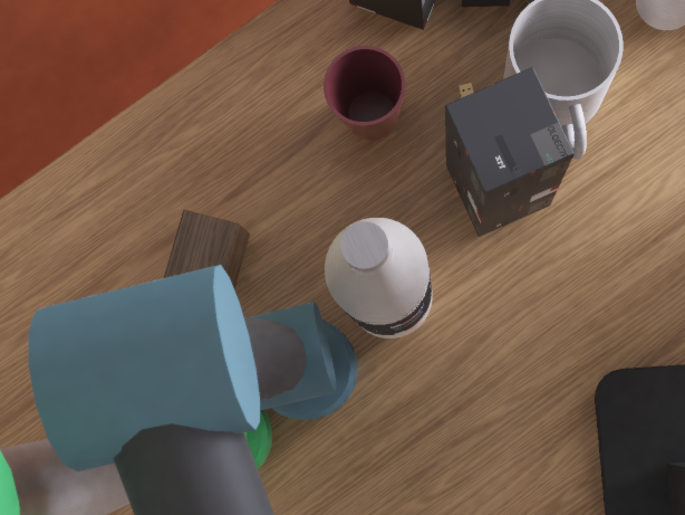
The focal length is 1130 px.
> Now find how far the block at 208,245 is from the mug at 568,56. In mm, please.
366 millimetres.
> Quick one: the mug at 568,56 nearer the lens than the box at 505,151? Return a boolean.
False
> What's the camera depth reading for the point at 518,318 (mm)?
995 millimetres.
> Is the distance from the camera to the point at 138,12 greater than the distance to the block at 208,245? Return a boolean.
True
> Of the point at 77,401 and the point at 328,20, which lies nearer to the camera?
The point at 77,401.
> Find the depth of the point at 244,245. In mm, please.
1017 millimetres.
